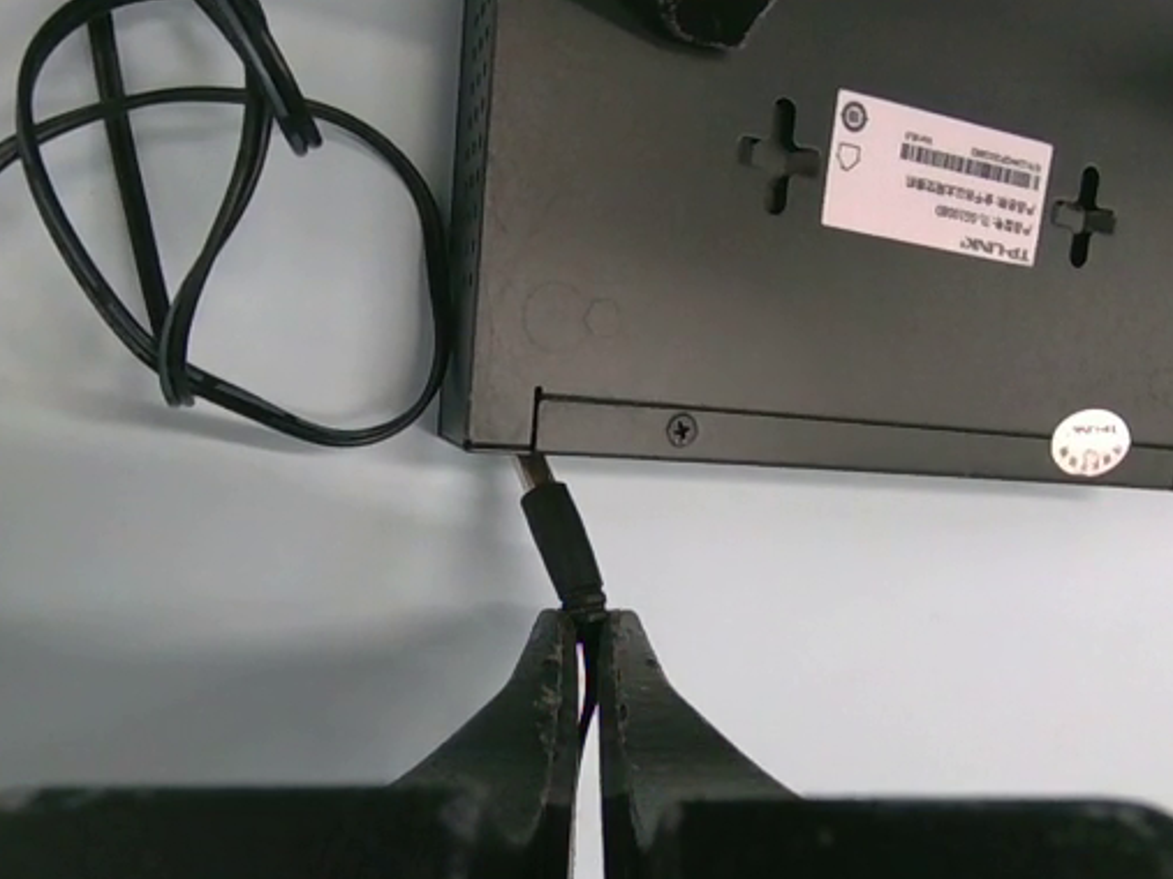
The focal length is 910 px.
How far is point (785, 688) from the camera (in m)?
0.18
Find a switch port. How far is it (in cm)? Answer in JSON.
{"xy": [521, 447], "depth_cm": 13.6}
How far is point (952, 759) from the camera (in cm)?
20.4
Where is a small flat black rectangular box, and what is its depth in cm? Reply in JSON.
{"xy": [642, 267], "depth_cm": 13.6}
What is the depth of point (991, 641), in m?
0.20
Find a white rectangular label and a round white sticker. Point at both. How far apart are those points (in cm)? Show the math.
White rectangular label: pixel (924, 179), depth ≈ 15.1 cm
Round white sticker: pixel (1090, 442), depth ≈ 17.3 cm
Difference in the image plane ≈ 5.8 cm
Depth difference = 17.3 - 15.1 = 2.2 cm
Distance = √(difference in the image plane² + depth difference²) = √(5.8² + 2.2²) = 6.2 cm
